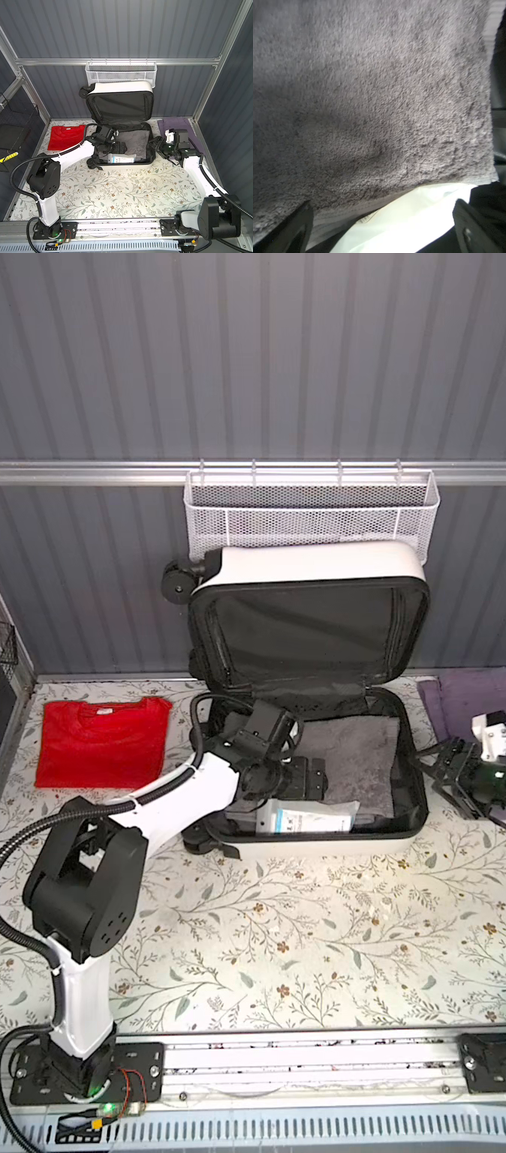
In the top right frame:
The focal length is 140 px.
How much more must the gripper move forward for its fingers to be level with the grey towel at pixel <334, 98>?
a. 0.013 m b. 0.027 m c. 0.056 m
c
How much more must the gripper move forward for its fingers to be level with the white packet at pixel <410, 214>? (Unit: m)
0.020 m
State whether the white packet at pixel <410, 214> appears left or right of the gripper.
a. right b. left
a
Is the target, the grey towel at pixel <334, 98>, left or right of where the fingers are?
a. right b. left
b
